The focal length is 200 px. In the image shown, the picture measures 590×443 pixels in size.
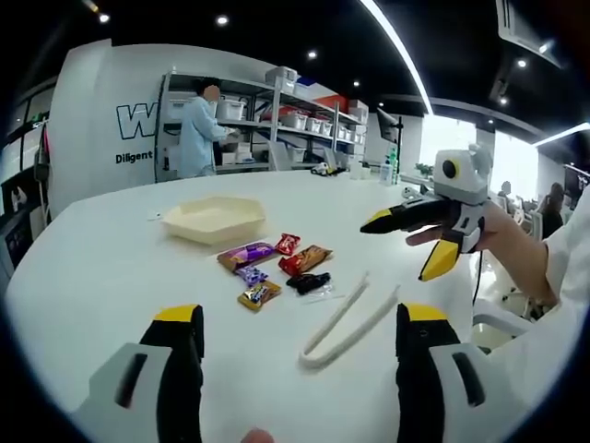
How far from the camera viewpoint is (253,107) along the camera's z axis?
2.512 metres

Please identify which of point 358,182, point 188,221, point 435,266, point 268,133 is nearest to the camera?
point 435,266

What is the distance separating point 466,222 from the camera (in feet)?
0.508

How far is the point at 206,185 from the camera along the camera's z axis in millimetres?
749

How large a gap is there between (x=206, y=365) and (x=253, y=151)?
2996 millimetres

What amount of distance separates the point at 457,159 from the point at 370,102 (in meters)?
5.631

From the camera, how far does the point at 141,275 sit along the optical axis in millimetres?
185

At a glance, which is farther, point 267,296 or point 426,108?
point 426,108

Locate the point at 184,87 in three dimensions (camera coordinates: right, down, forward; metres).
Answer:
(-1.456, -1.704, 1.714)

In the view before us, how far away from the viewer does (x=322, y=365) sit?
4.78 inches

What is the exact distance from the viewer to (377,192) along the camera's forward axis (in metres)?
0.873

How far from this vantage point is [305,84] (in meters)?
3.167

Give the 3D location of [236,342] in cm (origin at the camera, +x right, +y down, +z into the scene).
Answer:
(-5.3, 10.1, 13.4)

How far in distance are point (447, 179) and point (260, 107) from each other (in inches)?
121.77

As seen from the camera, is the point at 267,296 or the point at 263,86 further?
the point at 263,86

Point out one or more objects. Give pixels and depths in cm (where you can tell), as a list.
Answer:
- cream container (214,218): 38.9 cm
- wrapped snacks (296,265): 23.3 cm
- white table (112,268)
- purple packet (245,254): 24.5 cm
- red packet (288,245): 29.5 cm

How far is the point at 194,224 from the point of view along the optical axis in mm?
344

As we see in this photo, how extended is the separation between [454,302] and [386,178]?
1.123m
